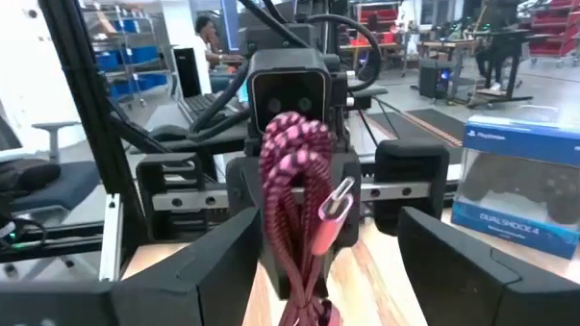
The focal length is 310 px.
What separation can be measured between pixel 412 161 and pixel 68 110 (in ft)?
14.438

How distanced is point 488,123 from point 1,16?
4395 millimetres

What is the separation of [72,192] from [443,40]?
4.938m

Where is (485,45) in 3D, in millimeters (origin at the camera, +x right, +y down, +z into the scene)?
(2745, -1650, 4255)

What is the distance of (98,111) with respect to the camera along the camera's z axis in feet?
1.576

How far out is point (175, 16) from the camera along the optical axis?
4.737 metres

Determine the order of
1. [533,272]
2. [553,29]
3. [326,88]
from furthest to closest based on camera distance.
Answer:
[553,29] > [326,88] > [533,272]

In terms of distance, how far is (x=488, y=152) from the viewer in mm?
471

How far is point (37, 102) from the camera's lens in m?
3.449

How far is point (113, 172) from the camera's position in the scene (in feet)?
1.712

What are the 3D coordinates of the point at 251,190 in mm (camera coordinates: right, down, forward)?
(-20, 15, 167)

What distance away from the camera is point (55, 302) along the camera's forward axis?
3.5cm

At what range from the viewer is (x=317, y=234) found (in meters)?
0.097

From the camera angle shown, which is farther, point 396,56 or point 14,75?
point 396,56

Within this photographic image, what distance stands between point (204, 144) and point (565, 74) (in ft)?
18.199

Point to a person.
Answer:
[206,37]

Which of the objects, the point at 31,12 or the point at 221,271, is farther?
the point at 31,12

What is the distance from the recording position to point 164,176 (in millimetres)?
196
